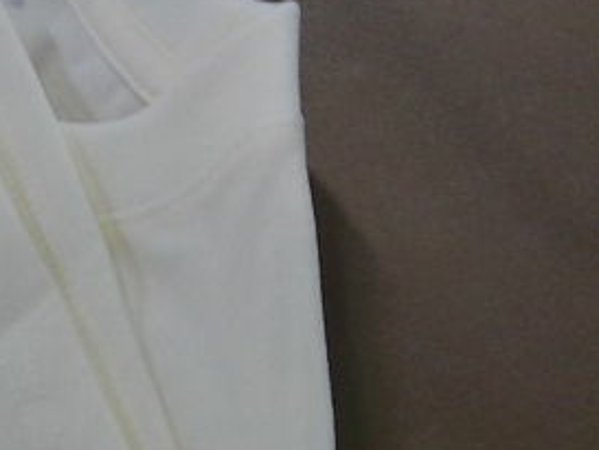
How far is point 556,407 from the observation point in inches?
8.29

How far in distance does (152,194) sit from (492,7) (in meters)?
0.084

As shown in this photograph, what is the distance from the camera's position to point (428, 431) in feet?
0.698

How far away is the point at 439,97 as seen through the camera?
0.224 meters

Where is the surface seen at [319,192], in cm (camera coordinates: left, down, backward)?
(-0.4, -0.7, -22.4)

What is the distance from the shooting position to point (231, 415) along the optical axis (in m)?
0.200

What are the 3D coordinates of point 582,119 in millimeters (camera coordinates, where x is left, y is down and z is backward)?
(-59, -22, -220)

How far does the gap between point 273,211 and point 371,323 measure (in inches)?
1.26

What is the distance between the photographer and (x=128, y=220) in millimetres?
226

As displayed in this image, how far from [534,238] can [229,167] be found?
66 mm

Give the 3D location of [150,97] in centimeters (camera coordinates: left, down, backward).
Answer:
(3.4, -2.9, -22.9)

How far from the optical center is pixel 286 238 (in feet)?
0.693

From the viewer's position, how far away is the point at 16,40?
23.4cm

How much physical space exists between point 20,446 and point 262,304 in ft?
0.213

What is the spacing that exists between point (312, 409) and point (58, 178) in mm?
83

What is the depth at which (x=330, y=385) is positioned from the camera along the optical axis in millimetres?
196

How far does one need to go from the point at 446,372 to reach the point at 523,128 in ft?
0.177

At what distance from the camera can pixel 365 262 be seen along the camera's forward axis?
0.723 ft
